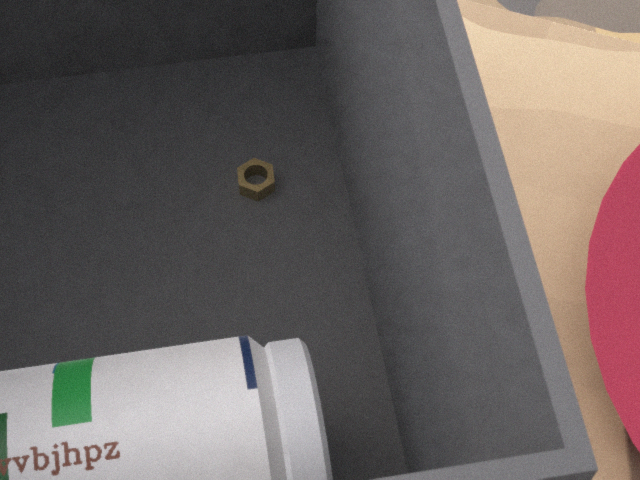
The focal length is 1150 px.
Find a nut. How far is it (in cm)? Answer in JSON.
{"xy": [253, 170], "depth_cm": 52.4}
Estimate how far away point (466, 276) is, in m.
0.305
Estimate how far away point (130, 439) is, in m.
0.369
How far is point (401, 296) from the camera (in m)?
0.414
